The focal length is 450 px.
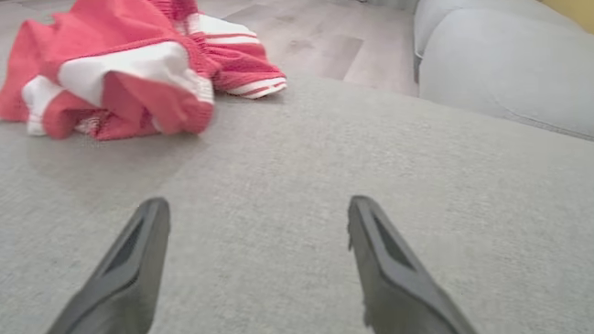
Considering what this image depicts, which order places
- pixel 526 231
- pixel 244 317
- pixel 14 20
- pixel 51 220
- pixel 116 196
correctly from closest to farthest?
1. pixel 244 317
2. pixel 51 220
3. pixel 116 196
4. pixel 526 231
5. pixel 14 20

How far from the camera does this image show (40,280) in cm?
20.0

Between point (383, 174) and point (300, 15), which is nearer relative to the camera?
point (383, 174)

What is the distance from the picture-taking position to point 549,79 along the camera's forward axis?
0.79 metres

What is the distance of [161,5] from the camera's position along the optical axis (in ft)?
1.20

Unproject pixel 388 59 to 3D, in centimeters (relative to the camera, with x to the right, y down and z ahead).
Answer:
(43.8, -52.3, 221.8)

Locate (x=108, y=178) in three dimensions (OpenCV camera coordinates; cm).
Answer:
(-11.6, 0.7, 26.5)

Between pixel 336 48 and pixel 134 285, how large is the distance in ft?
7.25

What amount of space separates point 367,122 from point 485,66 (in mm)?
592

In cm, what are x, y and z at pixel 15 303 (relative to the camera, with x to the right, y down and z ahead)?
(-12.7, 6.2, 18.8)

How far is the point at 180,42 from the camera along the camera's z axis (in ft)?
0.99

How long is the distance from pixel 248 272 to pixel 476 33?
1147mm

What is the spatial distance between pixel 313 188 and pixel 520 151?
0.705ft

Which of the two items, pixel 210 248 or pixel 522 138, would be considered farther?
pixel 522 138

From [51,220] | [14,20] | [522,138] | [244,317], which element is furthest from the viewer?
[14,20]

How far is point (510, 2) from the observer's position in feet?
6.28

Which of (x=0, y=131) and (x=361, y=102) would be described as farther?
(x=361, y=102)

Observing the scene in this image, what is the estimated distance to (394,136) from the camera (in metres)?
0.38

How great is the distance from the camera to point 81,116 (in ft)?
1.00

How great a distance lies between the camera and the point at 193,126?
0.31 m

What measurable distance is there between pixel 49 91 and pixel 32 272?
0.14 metres

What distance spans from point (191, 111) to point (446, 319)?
0.831ft

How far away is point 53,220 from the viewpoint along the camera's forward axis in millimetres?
230
